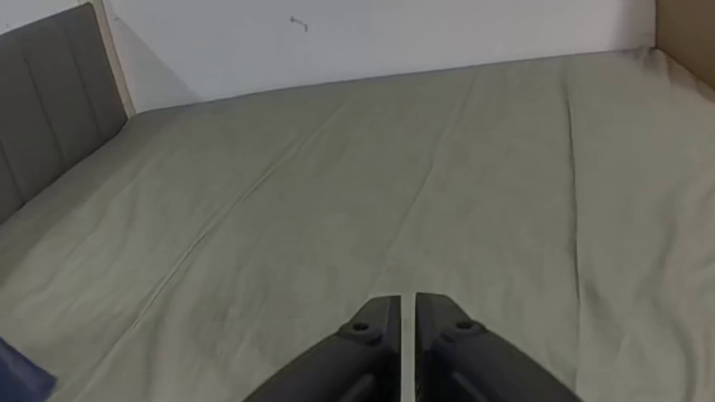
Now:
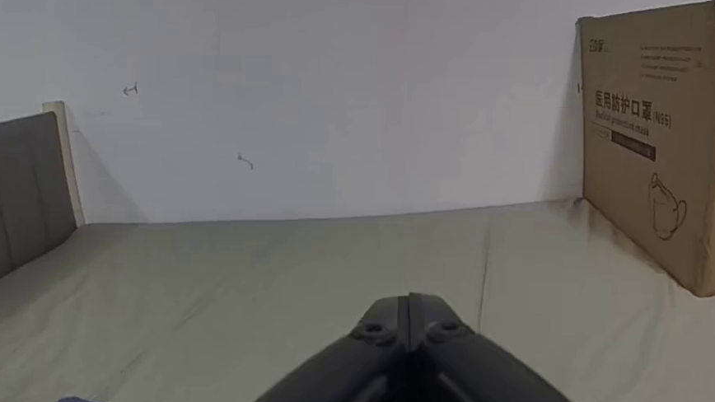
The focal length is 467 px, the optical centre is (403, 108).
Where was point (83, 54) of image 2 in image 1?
out of view
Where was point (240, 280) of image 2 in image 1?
[306, 144]
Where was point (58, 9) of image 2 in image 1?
out of view
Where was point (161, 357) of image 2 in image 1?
[229, 234]
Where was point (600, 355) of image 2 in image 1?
[705, 203]
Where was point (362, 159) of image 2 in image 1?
[424, 10]
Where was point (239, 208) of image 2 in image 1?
[296, 75]
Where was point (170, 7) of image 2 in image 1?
out of view
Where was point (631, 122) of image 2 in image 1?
out of view
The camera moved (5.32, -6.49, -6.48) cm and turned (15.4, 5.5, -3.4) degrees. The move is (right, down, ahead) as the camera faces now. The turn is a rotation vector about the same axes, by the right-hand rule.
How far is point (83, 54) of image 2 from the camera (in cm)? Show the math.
Same point in image 1: out of view, so can't triangulate
Estimated depth ≈ 117.4 cm
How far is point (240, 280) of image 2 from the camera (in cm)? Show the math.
Same point in image 1: (306, 144)
Lens distortion: too large to triangulate
Estimated depth ≈ 86.5 cm
